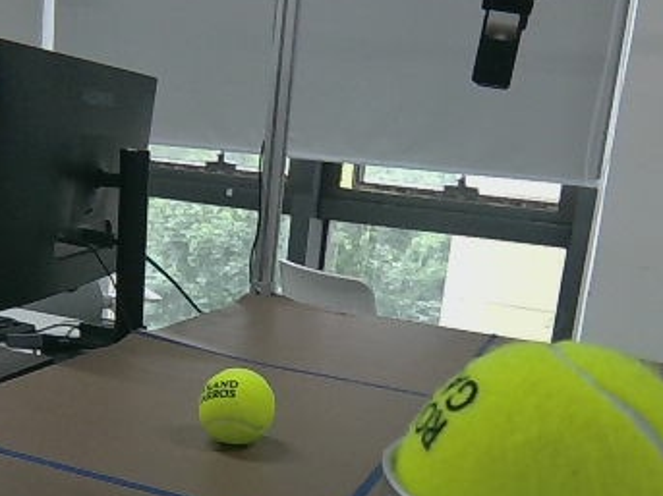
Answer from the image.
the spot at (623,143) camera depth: 238 cm
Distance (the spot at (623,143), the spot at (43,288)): 169 cm
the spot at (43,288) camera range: 115 cm
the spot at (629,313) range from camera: 240 cm
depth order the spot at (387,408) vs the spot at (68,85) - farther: the spot at (68,85)
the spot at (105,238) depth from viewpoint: 128 cm
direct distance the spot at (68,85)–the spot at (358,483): 68 cm
